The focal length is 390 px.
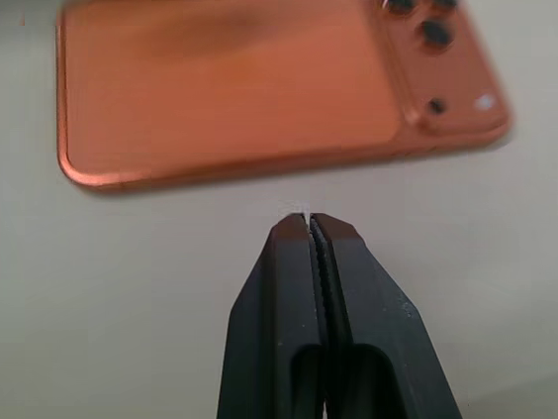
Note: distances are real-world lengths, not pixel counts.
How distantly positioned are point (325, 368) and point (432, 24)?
0.168m

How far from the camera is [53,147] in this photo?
0.442ft

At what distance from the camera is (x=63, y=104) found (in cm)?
13.3

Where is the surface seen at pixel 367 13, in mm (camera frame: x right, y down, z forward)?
(40, -88, 173)

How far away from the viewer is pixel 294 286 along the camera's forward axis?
0.067 meters

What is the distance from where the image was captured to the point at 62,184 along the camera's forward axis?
13.1 centimetres

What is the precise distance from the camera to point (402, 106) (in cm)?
15.9

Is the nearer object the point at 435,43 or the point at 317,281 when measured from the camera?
the point at 317,281

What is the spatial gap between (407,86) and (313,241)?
110 mm

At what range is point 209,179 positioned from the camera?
135 mm

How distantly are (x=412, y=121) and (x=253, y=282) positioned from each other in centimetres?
11.4

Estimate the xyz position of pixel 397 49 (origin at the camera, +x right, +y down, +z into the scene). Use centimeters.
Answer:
(5.1, -7.0, 16.8)

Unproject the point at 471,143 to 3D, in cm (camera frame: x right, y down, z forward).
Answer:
(7.9, -2.7, 16.0)

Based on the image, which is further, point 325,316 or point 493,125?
point 493,125

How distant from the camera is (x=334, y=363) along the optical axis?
0.200 feet

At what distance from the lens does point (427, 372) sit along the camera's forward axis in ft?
0.190

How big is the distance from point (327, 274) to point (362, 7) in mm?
149

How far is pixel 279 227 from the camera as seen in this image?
85 millimetres

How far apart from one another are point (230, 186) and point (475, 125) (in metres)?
0.104

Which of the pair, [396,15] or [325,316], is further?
[396,15]

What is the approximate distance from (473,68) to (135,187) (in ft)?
0.493
